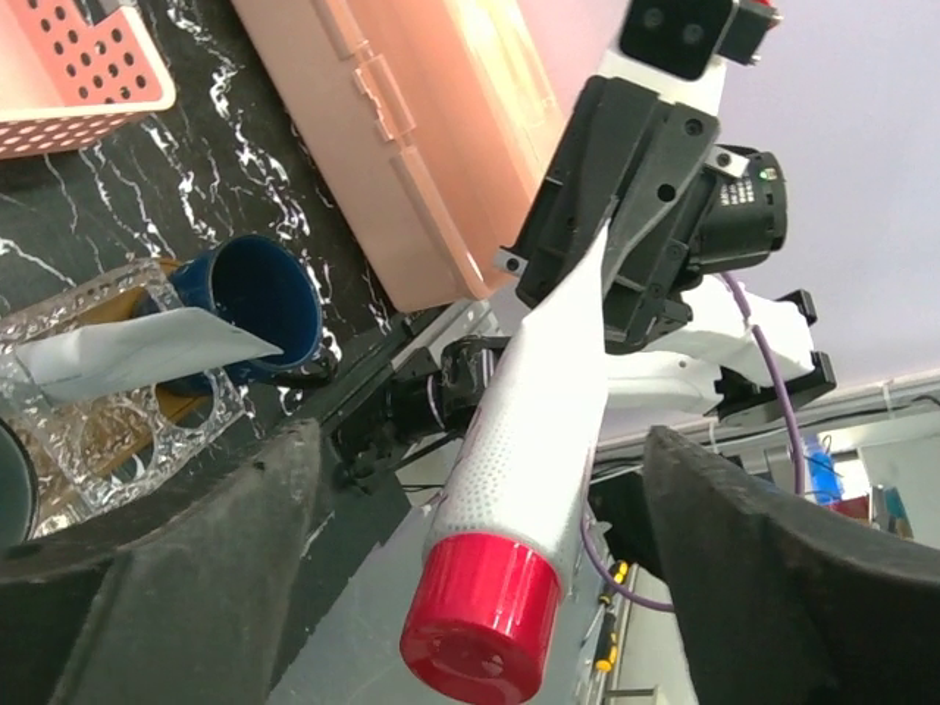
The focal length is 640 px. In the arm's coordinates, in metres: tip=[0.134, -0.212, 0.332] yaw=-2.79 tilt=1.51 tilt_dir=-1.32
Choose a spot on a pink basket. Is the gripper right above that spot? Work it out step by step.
Pink basket: pixel (56, 77)
Spot straight below the gripper: left of the picture
Gap right in the picture ≈ -0.045 m (measured parallel to the ground, though from here the point appears right of the landing spot)
Gap up in the picture ≈ 0.315 m
Picture right, in the arm's axes = (cos(yaw), sin(yaw)) = (cos(-2.79), sin(-2.79)) = (-0.939, -0.344)
Picture up, in the arm's axes = (-sin(yaw), cos(yaw)) = (0.344, -0.939)
Move = gap right × picture right + gap up × picture up = -0.045 × (-0.939, -0.344) + 0.315 × (0.344, -0.939) = (0.151, -0.280) m
New position = tip + move = (0.134, -0.212) + (0.151, -0.280) = (0.285, -0.492) m
Distance to move = √(0.151² + (-0.280)²) = 0.318 m
Lined up (within 0.02 m)? 0.318 ≥ 0.02, so no
